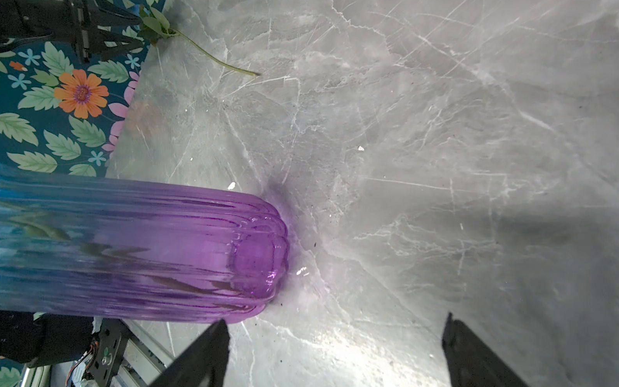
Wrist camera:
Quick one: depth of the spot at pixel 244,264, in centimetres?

20.9 centimetres.

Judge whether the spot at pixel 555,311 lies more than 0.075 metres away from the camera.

yes

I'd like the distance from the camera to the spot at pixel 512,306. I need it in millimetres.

139 millimetres or so.

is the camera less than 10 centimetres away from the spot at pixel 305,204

no

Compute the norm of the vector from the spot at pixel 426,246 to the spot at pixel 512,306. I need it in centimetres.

Looks like 5.5 centimetres.

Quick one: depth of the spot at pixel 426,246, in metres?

It's roughly 0.174 metres from the lens.

